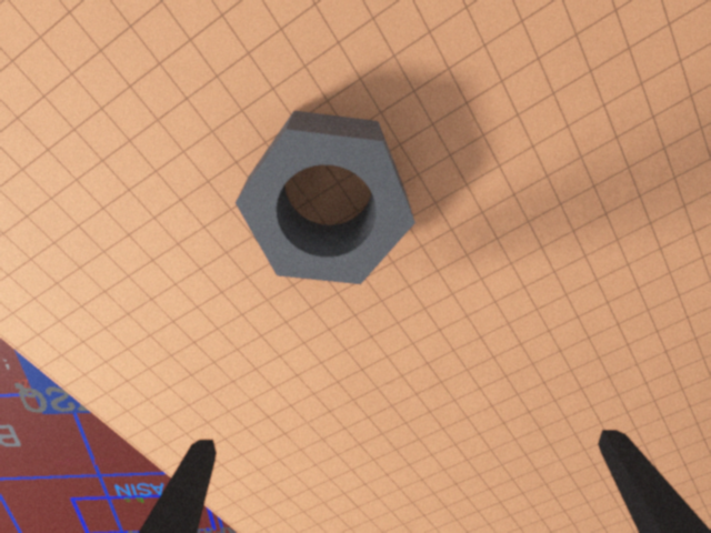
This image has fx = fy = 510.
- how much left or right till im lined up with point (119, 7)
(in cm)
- 6.7 cm to the left
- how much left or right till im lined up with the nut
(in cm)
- 2.4 cm to the left
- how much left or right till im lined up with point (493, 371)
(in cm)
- 3.7 cm to the right
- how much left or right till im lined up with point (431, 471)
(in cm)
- 1.9 cm to the right
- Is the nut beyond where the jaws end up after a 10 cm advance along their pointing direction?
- no
